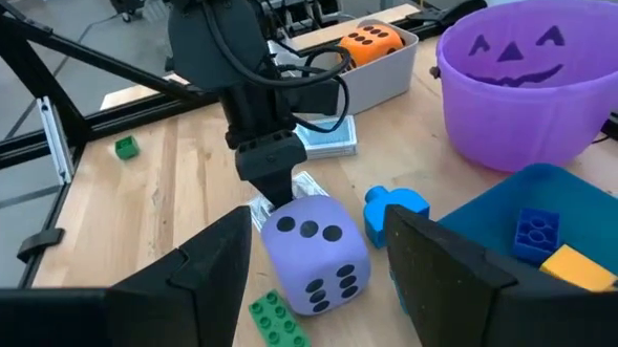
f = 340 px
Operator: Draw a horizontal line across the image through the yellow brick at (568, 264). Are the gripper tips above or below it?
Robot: above
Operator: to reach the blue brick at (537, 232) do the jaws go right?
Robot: yes
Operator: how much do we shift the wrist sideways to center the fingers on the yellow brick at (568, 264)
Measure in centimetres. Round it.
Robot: 22 cm to the right
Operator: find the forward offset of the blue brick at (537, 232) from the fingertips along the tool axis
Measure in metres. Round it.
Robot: roughly 0.17 m
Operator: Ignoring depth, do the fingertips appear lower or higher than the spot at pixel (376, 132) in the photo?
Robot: lower
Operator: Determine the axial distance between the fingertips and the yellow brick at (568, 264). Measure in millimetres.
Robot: roughly 129 mm
